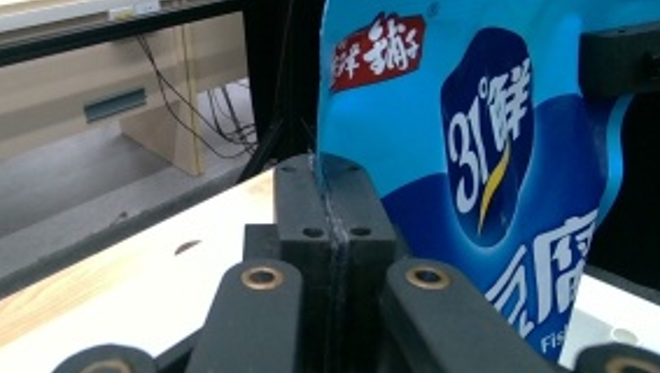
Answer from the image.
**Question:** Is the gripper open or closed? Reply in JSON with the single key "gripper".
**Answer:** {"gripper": "closed"}

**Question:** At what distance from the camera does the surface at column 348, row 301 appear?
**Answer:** That's 8.4 cm.

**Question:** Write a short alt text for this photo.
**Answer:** A dark robotic gripper holds the edge of a blue food package with Chinese writing on it.

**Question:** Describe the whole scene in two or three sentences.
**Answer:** A dark gripper with two jaws is in the foreground, with a shiny blue package printed with white Chinese characters beside and between its jaws. Beneath is a pale wooden surface. In the background there are light-coloured furniture, some dangling black cables and a grey floor.

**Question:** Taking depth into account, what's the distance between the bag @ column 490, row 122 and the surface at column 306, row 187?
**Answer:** That's roughly 8.8 cm.

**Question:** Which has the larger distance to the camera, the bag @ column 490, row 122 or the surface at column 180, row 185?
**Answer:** The surface at column 180, row 185, by depth.

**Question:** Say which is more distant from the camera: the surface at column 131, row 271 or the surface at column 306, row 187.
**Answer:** The surface at column 131, row 271 is further.

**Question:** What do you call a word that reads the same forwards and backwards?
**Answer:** It is called a palindrome.

